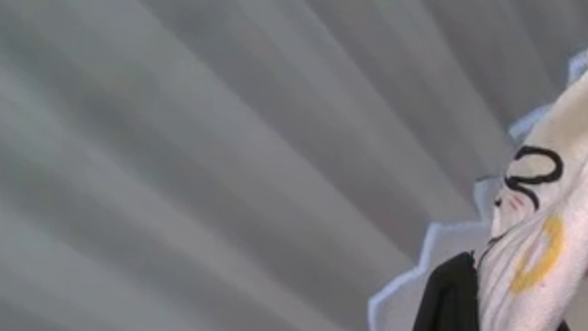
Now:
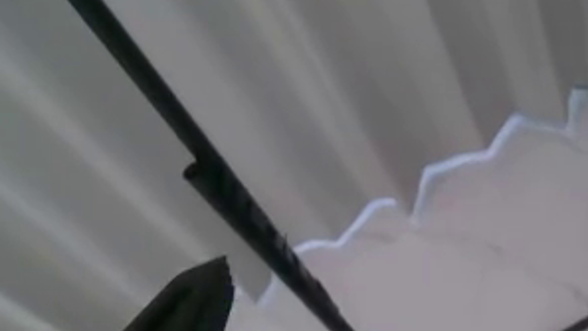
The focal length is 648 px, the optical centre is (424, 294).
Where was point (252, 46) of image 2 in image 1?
[171, 261]
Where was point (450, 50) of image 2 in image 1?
[351, 196]
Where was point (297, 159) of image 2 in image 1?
out of view
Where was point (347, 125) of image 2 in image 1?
[282, 294]
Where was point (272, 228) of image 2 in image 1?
out of view
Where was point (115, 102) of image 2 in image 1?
out of view
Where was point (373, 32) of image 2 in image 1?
[276, 208]
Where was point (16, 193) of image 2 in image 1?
out of view
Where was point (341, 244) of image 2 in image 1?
out of view
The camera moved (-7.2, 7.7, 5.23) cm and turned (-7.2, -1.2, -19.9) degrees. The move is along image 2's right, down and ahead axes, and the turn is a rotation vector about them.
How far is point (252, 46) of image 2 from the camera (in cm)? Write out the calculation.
In image 1: (171, 261)
Lens distortion: small
With the camera's turn undone = (171, 261) rotated by (7.2, 1.2, 19.9) degrees = (222, 97)
Parallax in y = 97 - 46 = 51 px
Pixels from centre = 97 - 294 = -197 px
Depth = (focal length * move down - pixels from centre * move ahead) / parallax = (648 * 7.7 - (-197) * 5.23) / 51 = (4989.6 - (-1030.31)) / 51 = 6019.91 / 51 = 118.0 cm
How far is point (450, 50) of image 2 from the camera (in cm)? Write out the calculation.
In image 1: (351, 196)
Lens distortion: small
With the camera's turn undone = (351, 196) rotated by (7.2, 1.2, 19.9) degrees = (416, 95)
Parallax in y = 95 - 50 = 45 px
Pixels from centre = 95 - 294 = -199 px
Depth = (focal length * move down - pixels from centre * move ahead) / parallax = (648 * 7.7 - (-199) * 5.23) / 45 = (4989.6 - (-1040.77)) / 45 = 6030.37 / 45 = 134.0 cm
